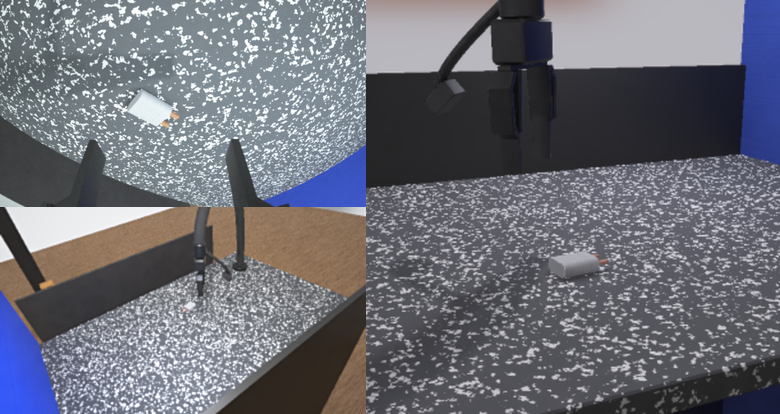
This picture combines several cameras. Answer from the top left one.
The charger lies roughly 4.7 inches from the fingertips.
